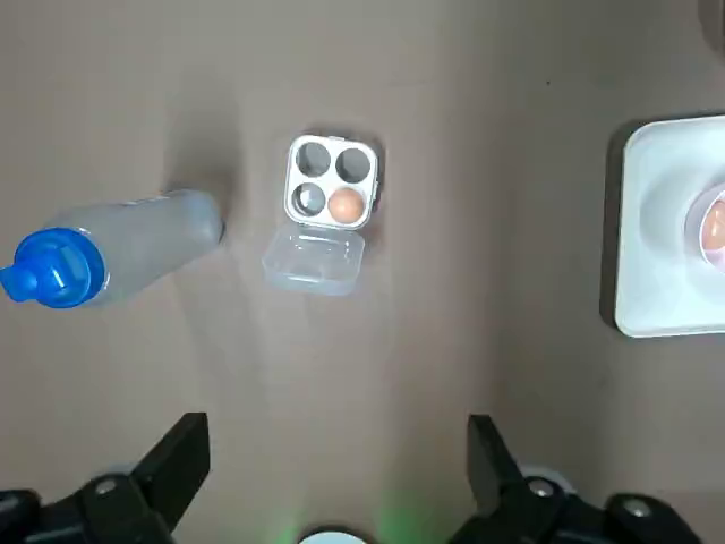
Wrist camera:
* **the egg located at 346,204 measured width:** 0.04 m
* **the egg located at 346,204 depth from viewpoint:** 0.50 m
